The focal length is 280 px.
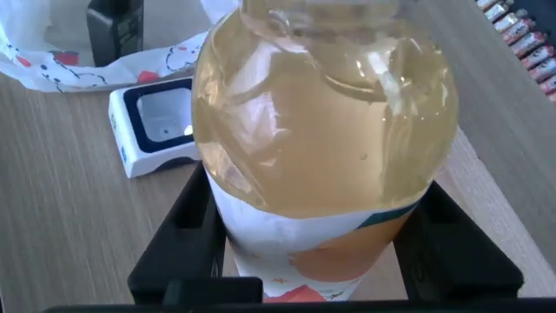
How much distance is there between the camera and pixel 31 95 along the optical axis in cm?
33.4

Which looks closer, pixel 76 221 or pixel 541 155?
pixel 541 155

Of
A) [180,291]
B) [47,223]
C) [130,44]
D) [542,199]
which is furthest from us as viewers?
[130,44]

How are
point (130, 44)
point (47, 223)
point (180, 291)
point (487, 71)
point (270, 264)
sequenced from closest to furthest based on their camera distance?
point (180, 291) < point (270, 264) < point (487, 71) < point (47, 223) < point (130, 44)

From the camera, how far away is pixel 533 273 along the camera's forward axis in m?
0.168

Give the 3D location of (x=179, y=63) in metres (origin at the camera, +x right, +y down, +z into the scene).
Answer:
(-0.113, -0.110, 0.337)

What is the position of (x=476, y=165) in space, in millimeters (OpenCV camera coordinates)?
(130, 5, 183)

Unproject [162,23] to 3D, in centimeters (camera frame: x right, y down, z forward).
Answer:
(-17.6, -20.8, 44.3)

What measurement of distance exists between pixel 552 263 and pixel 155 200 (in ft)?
1.143

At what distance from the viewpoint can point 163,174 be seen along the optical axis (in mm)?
356

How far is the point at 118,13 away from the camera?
1.028 feet

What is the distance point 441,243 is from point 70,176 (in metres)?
0.361

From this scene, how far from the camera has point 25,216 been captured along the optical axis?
28.4 centimetres

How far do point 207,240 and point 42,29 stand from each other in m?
0.424

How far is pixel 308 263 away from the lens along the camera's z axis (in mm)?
84

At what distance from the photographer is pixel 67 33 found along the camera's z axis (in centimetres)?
37.5

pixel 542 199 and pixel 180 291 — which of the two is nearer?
pixel 180 291

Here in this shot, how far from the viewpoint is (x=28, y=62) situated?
0.300 metres

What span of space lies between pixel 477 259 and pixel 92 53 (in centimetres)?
46.1

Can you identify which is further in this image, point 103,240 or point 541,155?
point 103,240

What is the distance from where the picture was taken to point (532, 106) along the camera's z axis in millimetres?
231

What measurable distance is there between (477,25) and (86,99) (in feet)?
1.439

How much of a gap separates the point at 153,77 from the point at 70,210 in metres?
0.170
